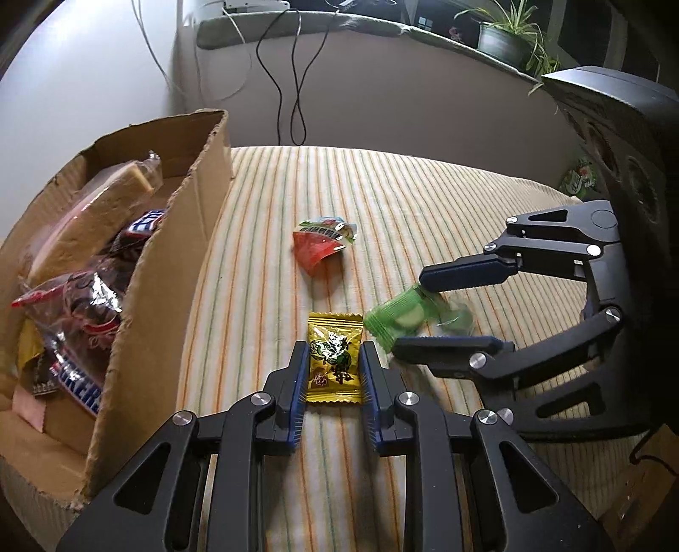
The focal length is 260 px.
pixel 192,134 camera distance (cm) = 18
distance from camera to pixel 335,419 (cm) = 11
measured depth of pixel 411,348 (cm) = 12
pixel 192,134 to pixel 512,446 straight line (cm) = 28
